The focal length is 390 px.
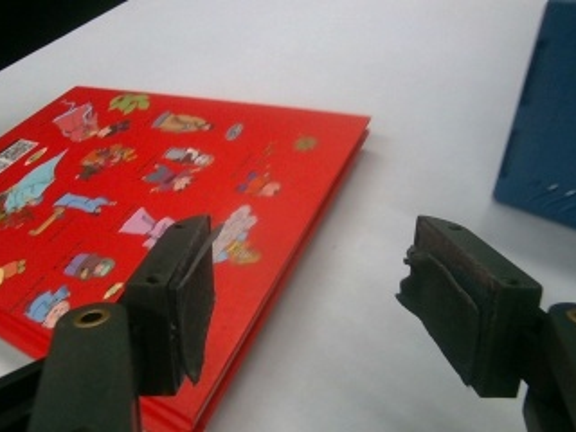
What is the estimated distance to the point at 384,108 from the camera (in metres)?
0.252

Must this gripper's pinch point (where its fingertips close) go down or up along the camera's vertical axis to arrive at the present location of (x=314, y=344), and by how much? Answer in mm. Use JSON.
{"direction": "down", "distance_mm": 45}

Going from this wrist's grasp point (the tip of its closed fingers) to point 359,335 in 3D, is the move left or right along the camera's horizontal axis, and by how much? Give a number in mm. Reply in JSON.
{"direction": "right", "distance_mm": 23}

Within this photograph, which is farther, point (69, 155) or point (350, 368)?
point (69, 155)

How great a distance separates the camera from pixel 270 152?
0.212 metres

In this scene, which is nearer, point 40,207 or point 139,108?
point 40,207

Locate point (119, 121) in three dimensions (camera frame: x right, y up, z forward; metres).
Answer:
(-0.112, 0.063, 0.257)

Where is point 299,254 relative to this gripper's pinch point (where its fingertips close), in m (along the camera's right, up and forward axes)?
(0.000, -0.011, 0.067)

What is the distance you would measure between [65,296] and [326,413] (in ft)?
0.396

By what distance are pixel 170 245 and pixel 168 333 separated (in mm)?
20

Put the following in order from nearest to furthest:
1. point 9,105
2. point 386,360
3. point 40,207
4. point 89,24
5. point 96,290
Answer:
point 386,360 < point 96,290 < point 40,207 < point 9,105 < point 89,24

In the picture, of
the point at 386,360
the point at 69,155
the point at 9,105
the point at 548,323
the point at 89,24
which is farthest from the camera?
the point at 89,24

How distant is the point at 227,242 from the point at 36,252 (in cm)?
9.7

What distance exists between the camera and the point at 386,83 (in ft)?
0.885

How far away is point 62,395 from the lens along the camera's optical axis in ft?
0.161

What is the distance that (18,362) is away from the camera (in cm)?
17.2

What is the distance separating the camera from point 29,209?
0.211 meters

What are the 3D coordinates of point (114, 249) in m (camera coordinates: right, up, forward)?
(-0.082, -0.016, 0.182)

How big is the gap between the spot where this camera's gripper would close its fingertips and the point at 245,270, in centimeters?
6.0

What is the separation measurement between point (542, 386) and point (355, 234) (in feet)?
0.416

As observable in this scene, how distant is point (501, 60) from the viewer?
0.868 ft

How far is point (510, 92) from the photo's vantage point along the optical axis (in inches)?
9.43

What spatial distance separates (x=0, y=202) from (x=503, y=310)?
0.253 m

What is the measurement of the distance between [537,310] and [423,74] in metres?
0.237

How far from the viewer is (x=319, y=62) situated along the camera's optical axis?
1.006ft

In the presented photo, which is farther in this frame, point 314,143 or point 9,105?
point 9,105

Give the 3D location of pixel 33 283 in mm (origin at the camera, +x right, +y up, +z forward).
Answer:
(-117, -31, 176)
